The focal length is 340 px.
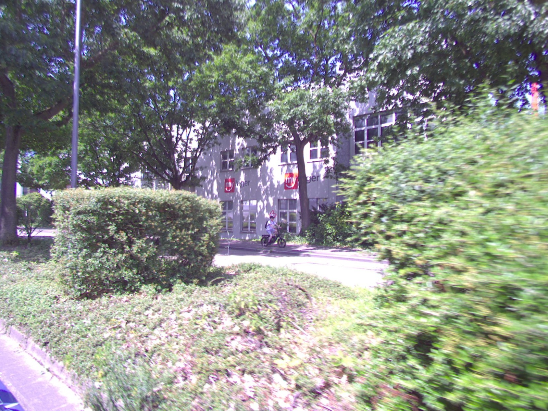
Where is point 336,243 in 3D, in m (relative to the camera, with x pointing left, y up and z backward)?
(-3.40, -1.98, -18.86)

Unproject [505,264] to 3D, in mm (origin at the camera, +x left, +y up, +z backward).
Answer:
(-7945, -1987, -12218)

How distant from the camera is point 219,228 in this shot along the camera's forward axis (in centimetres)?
531

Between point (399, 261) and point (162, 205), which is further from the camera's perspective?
point (399, 261)

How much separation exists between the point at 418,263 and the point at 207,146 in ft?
72.9

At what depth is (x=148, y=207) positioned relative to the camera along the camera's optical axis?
14.6ft

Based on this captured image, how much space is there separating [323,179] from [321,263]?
1553cm

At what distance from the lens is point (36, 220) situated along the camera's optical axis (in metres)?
11.6

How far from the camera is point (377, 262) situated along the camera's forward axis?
543 inches

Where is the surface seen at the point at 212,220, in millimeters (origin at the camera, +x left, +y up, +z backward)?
(968, -231, -5296)

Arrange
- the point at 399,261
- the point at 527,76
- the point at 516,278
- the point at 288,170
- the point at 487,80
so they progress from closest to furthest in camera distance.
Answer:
1. the point at 527,76
2. the point at 487,80
3. the point at 516,278
4. the point at 399,261
5. the point at 288,170

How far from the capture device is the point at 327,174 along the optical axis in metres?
24.5

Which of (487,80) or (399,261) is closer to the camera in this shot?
(487,80)

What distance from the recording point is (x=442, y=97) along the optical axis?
9.70 feet

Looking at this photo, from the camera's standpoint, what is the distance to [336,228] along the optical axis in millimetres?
19039

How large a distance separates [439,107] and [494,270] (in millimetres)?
10722

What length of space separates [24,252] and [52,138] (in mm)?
13611

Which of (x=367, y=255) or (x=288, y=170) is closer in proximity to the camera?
(x=367, y=255)

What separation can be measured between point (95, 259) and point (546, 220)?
9.38 meters

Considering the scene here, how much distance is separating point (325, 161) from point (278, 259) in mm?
15512

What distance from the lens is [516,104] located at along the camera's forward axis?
9.25ft

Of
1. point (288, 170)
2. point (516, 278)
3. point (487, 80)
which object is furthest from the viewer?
point (288, 170)

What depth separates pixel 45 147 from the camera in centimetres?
2071
